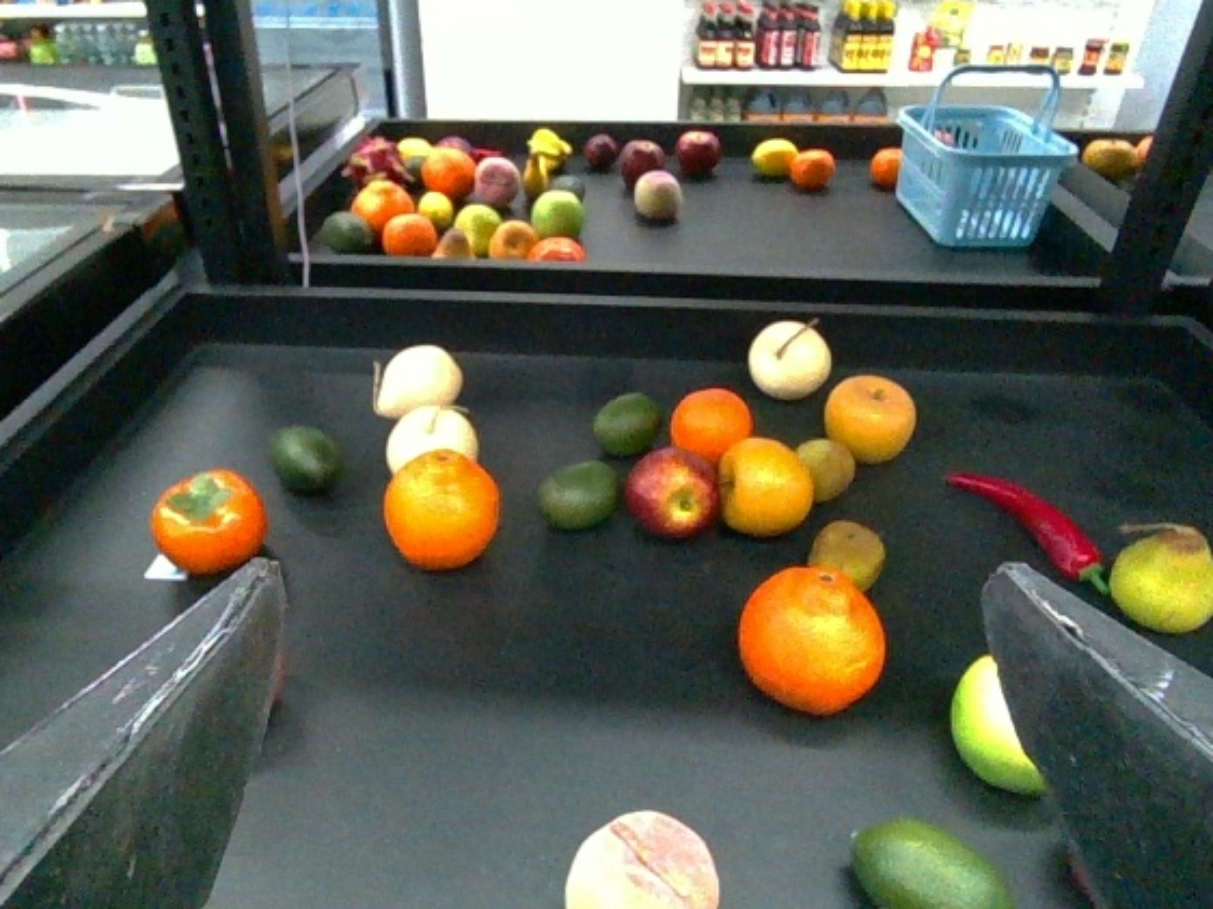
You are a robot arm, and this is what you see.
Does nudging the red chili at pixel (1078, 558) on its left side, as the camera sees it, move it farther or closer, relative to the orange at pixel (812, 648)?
farther
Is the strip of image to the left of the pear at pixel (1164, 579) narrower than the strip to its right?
no
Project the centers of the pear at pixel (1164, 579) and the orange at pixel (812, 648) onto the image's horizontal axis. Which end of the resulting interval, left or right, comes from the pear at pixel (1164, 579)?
right
